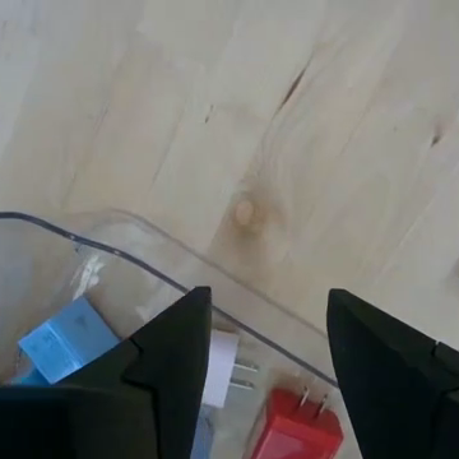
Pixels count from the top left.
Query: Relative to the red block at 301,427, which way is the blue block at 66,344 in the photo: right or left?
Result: Left.
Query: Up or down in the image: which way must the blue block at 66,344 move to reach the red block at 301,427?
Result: Down.
